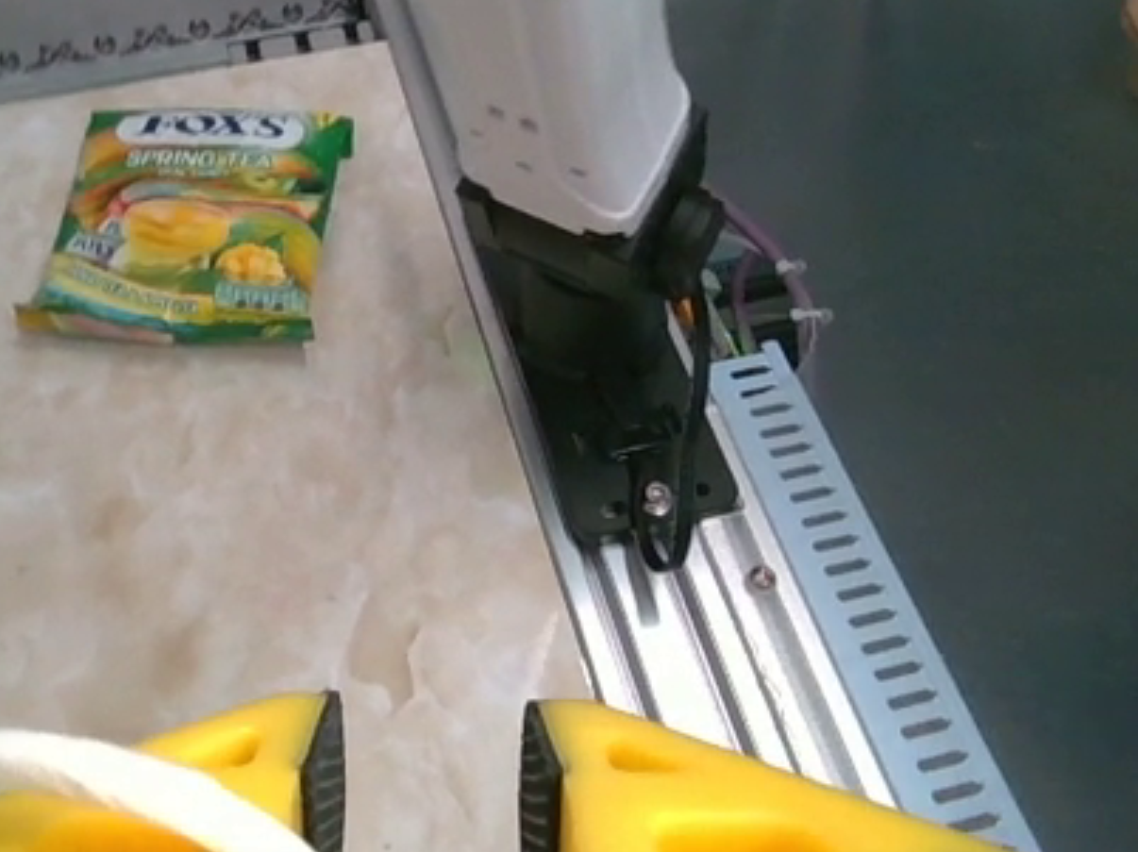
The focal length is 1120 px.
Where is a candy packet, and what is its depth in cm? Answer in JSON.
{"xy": [188, 225], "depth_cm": 51.8}
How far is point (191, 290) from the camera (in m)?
0.503
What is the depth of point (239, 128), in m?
0.563
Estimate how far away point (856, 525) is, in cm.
45.1
